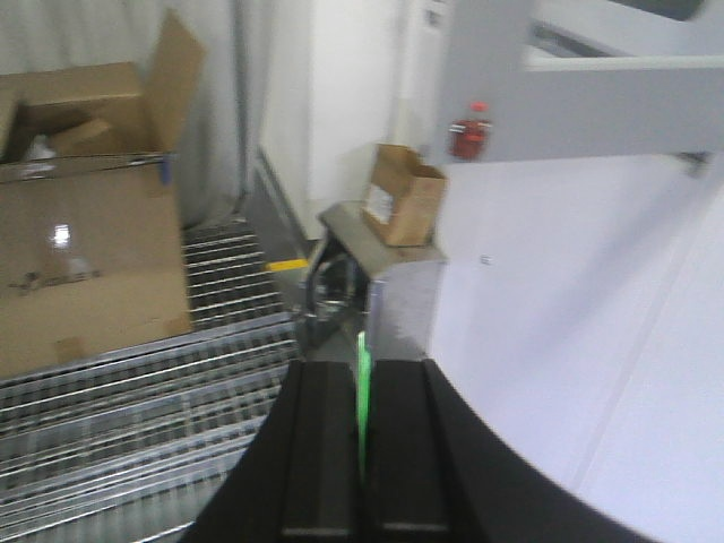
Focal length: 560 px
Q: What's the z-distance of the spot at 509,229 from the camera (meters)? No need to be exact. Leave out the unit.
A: 1.17
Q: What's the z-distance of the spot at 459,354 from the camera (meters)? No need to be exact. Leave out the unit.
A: 1.50
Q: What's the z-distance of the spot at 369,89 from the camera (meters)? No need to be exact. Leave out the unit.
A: 1.67
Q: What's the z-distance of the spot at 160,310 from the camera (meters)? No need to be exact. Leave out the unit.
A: 1.35
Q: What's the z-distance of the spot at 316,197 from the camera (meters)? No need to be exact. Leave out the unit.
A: 1.85
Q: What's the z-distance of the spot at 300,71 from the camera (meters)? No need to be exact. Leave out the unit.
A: 1.65
